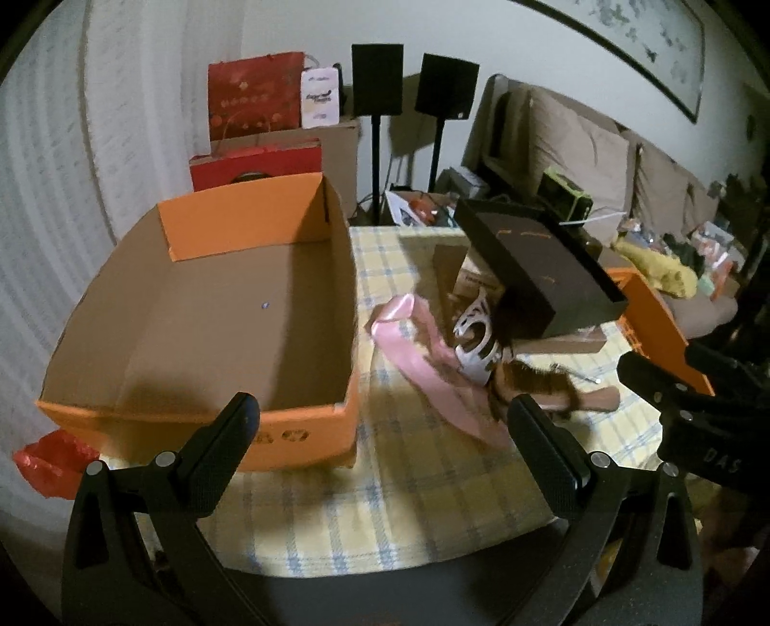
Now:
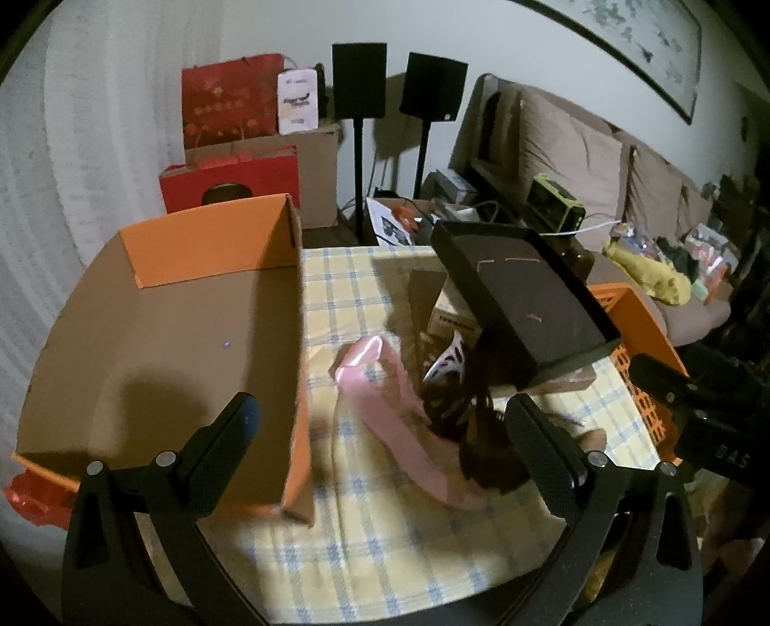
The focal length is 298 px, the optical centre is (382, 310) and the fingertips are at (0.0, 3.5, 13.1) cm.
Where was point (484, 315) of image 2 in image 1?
[506, 275]
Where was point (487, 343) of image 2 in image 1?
[509, 301]
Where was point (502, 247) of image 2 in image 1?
[518, 223]
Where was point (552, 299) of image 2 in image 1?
[564, 268]
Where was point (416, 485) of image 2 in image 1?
[451, 424]
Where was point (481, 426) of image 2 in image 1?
[507, 373]
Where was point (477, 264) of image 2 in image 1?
[497, 233]
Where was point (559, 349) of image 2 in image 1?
[574, 303]
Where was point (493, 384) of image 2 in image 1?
[515, 336]
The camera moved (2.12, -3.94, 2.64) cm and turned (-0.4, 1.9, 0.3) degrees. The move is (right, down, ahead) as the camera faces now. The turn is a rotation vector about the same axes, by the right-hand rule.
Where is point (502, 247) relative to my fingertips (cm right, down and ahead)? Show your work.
Same point in image 1: (518, 223)
Lens distortion: too large to triangulate
Estimated depth ≈ 30.4 cm
Right of the camera ≈ 13.2 cm
Down from the camera ≈ -6.9 cm
From the fingertips = (right, down, depth) - fingertips = (13.2, -6.9, 30.4) - (0.0, 3.5, 13.1) = (13.2, -10.4, 17.3) cm
Between the fingers? no
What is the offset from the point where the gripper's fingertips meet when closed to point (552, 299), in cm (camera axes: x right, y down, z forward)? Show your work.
Same point in image 1: (564, 268)
Lens distortion: too large to triangulate
Estimated depth ≈ 26.0 cm
Right of the camera ≈ 16.8 cm
Down from the camera ≈ -1.1 cm
From the fingertips = (right, down, depth) - fingertips = (16.8, -1.1, 26.0) - (0.0, 3.5, 13.1) = (16.8, -4.6, 12.9) cm
Between the fingers? no
